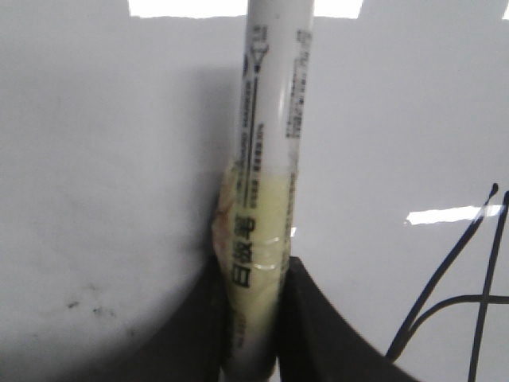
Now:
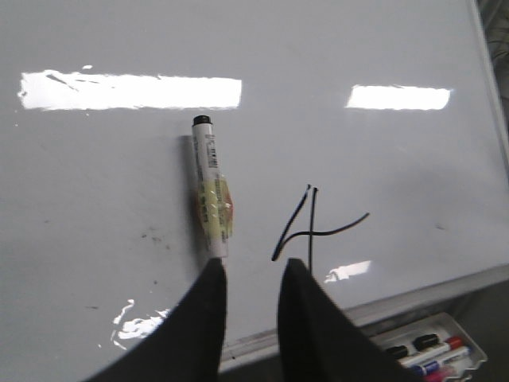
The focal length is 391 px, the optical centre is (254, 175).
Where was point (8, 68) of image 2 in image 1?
out of view
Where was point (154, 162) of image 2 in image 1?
[138, 98]
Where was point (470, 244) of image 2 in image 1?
out of view
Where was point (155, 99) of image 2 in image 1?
out of view
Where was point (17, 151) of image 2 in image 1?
out of view
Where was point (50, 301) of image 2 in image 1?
out of view
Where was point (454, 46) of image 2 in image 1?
out of view
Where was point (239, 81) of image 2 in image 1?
out of view
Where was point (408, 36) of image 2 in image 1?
out of view
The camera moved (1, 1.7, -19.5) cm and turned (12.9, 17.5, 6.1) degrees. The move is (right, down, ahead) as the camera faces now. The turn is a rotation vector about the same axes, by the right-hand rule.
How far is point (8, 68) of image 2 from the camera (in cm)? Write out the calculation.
Match in image 1: out of view, so can't triangulate
Depth by eye ≈ 25.4 cm
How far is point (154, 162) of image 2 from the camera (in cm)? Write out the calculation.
Match in image 1: (138, 98)
Lens distortion: small
Corrected for the turn = (138, 98) rotated by (-12.9, -17.5, -6.1) degrees = (-11, 204)
Parallax in x = -11 - 154 = -165 px
Pixels from centre = -11 - 254 = -265 px
Depth = (focal length * move right - pixels from centre * move ahead) / parallax = (391 * 1 - (-265) * (-19.5)) / (-165) = (391 - 5167.5) / (-165) = -4776.5 / (-165) = 28.9 cm
